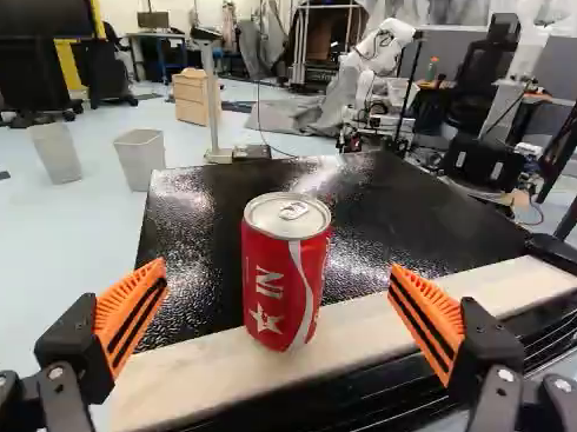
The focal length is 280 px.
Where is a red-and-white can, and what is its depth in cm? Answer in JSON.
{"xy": [286, 231], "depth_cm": 15.9}
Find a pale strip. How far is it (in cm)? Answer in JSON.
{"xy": [171, 386], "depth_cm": 19.0}
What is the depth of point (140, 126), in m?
3.518
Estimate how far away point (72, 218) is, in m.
1.736
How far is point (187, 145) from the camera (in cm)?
299.4
